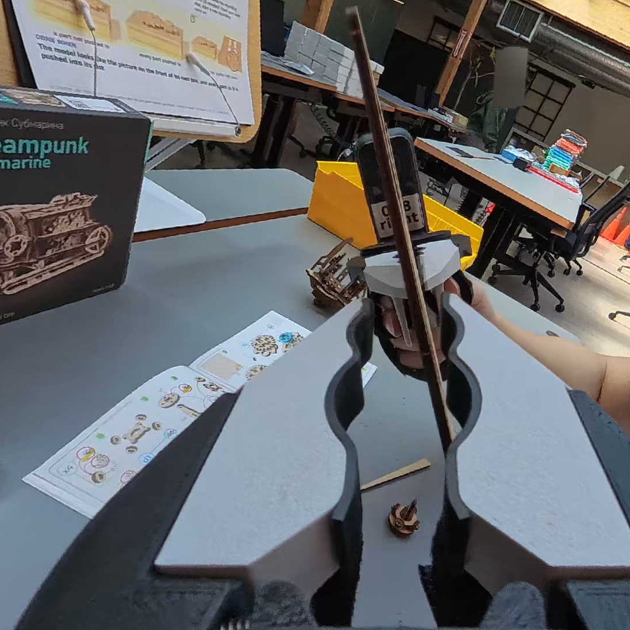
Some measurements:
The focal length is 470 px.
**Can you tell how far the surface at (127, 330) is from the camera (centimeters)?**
46.7 cm.

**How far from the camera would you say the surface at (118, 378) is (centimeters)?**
41.4 cm.

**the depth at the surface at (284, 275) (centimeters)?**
66.5 cm.

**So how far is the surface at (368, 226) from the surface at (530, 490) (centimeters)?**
77.5 cm.

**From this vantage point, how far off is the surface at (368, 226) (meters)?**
0.817 m.

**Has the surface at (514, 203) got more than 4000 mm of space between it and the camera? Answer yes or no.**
No.

